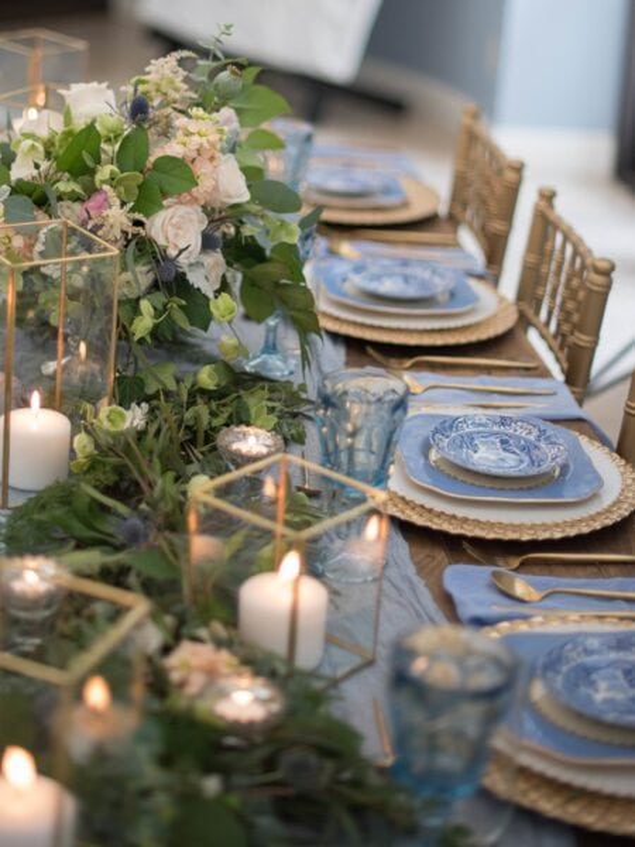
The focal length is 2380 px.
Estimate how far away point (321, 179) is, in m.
4.308
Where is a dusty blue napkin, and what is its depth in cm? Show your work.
Location: (541, 410)
Opposite edges: (411, 374), (607, 435)
Span in pixels = sqrt((607 - 411)^2 + (435 - 374)^2) = 205 px
Actual span: about 29.1 cm
Distance = focal length * actual span / span in pixels = 2380 * 29.1 / 205 = 337.8 cm
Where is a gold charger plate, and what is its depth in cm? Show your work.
Location: (428, 335)
Opposite edges: (322, 328), (515, 322)
Span in pixels = sqrt((515 - 322)^2 + (328 - 322)^2) = 193 px
Actual span: about 29.4 cm
Distance = focal length * actual span / span in pixels = 2380 * 29.4 / 193 = 362.5 cm
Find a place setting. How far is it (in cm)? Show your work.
Location: (409, 297)
Opposite edges: (312, 285), (517, 311)
Span in pixels = sqrt((517 - 312)^2 + (311 - 285)^2) = 207 px
Actual span: about 32.1 cm
Distance = focal length * actual span / span in pixels = 2380 * 32.1 / 207 = 369.1 cm
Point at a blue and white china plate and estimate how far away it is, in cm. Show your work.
Location: (457, 489)
Opposite edges: (400, 455), (601, 486)
Span in pixels = sqrt((601 - 400)^2 + (486 - 455)^2) = 203 px
Actual span: about 26.2 cm
Distance = focal length * actual span / span in pixels = 2380 * 26.2 / 203 = 307.2 cm
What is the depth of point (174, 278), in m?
3.137
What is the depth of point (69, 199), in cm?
310.8
